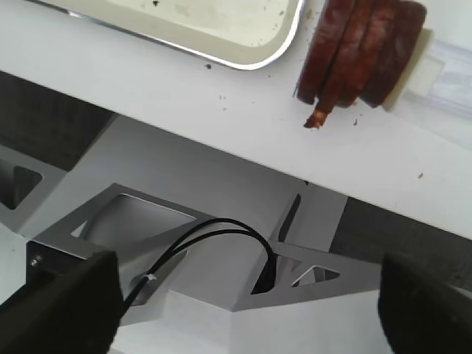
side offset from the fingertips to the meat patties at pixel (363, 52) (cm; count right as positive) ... +4.9
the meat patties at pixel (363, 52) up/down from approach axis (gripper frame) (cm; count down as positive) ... -6.3
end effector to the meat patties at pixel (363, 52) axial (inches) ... 3.0
